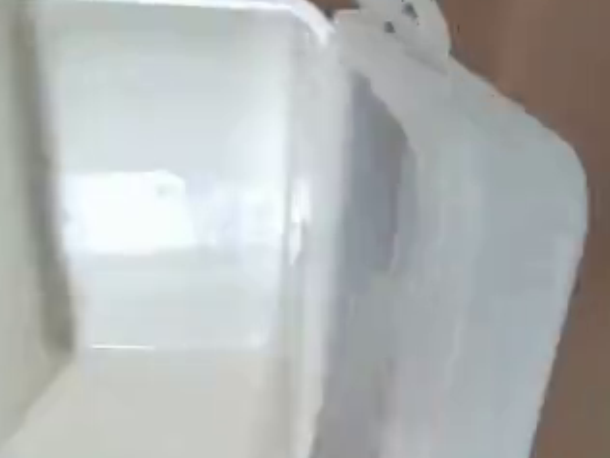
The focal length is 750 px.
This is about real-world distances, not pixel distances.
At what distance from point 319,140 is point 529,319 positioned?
0.086 meters

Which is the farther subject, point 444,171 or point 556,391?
point 556,391

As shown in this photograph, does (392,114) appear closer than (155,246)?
Yes

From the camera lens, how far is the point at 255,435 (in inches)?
14.38

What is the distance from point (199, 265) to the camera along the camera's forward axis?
398 millimetres

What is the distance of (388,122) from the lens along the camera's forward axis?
0.498 ft

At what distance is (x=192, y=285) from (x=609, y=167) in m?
0.234

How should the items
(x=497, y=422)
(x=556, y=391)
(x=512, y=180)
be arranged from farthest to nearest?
(x=556, y=391), (x=497, y=422), (x=512, y=180)

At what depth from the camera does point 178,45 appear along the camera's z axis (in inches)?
13.79

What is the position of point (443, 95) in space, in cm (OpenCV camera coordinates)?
(2.6, -2.5, 14.0)

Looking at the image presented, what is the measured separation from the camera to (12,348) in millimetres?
353

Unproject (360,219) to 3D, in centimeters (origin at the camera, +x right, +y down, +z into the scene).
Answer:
(1.2, -0.2, 16.3)

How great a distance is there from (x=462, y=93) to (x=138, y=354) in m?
0.315

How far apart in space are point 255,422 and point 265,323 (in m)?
0.061

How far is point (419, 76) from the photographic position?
5.77 inches

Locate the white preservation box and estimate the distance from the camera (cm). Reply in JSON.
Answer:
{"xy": [110, 215], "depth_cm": 38.4}

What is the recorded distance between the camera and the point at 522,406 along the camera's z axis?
0.476 feet

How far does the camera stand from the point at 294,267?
390 mm
